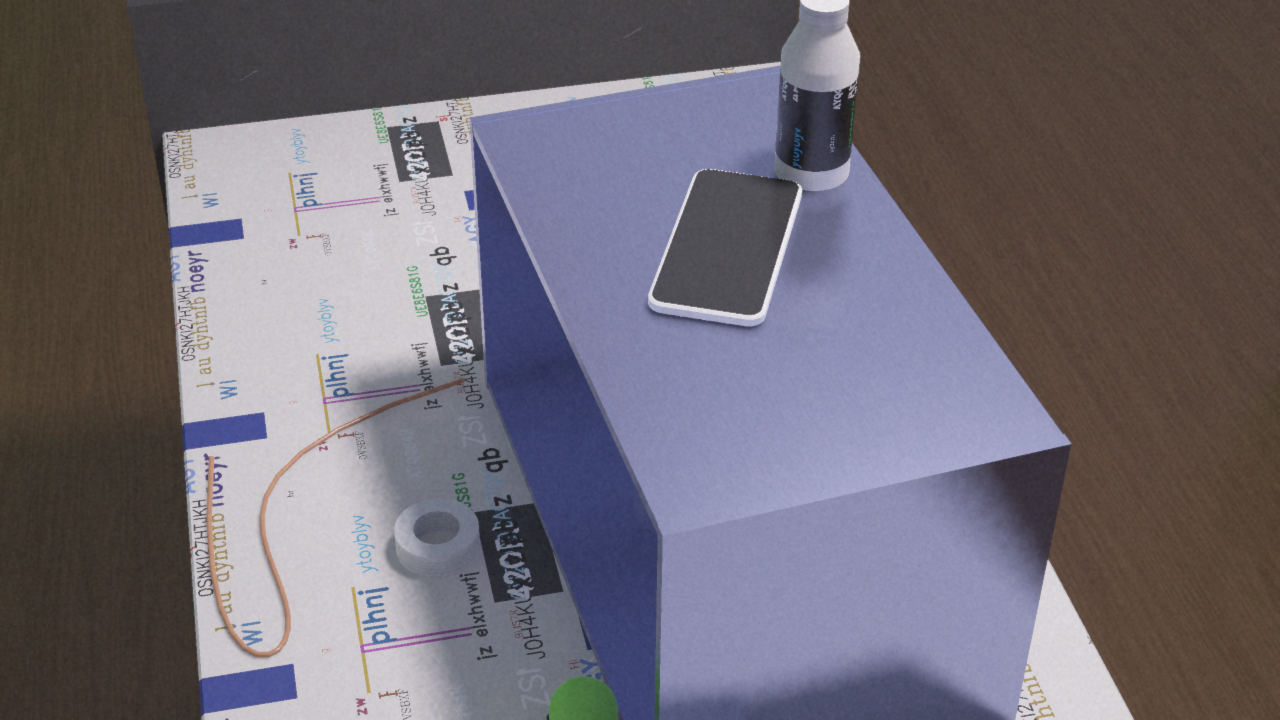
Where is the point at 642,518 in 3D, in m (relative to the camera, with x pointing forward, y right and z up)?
(1.349, 0.002, -0.110)

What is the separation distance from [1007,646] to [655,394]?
0.892ft

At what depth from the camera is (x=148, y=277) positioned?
2.76m

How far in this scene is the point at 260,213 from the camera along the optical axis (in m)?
1.64

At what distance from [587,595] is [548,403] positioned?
0.20 m

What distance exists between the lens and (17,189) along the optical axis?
292.1cm

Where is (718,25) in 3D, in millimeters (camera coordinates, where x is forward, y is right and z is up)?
(1787, 72, 308)

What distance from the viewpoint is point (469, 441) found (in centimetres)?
142.1

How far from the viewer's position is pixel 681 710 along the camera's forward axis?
1111 mm

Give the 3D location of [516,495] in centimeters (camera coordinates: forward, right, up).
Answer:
(137.7, -8.8, -9.6)

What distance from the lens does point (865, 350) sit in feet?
3.71

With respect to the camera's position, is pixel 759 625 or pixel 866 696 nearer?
pixel 759 625

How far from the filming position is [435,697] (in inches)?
48.65

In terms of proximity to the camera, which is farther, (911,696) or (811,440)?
(911,696)

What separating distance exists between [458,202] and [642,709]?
58.0 centimetres

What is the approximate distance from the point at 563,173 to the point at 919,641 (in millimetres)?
381

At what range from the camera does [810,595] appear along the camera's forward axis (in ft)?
3.55

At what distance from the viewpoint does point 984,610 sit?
3.743ft

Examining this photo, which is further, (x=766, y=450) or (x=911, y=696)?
(x=911, y=696)

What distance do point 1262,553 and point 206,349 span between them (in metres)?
1.41

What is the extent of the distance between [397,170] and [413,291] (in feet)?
0.57
